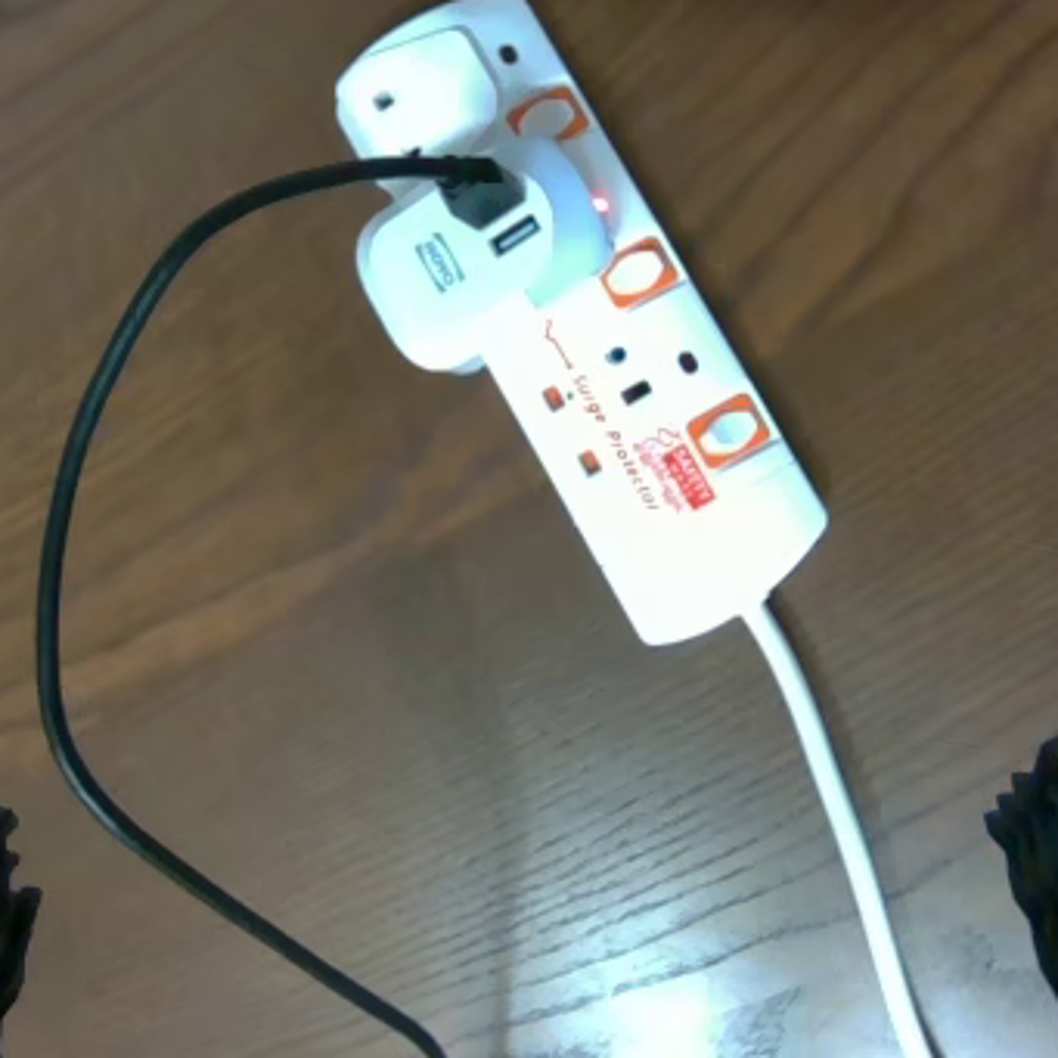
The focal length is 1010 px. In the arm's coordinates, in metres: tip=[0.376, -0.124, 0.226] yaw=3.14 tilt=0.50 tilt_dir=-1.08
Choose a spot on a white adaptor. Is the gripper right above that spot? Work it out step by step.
White adaptor: pixel (541, 296)
Where the gripper would land: (656, 619)
Offset right in the picture ≈ -0.029 m
Offset up in the picture ≈ 0.091 m
Picture right, in the arm's axes = (cos(yaw), sin(yaw)) = (cos(3.14), sin(3.14)) = (-1.000, 0.002)
Picture up, in the arm's axes = (-sin(yaw), cos(yaw)) = (-0.002, -1.000)
Move = offset right · picture right + offset up · picture up = -0.029 · (-1.000, 0.002) + 0.091 · (-0.002, -1.000) = (0.029, -0.091) m
Target = tip + move = (0.376, -0.124) + (0.029, -0.091) = (0.405, -0.215) m
Length of the move = √(0.029² + (-0.091)²) = 0.096 m
Lined up (within 0.02 m)? 0.096 ≥ 0.02, so no
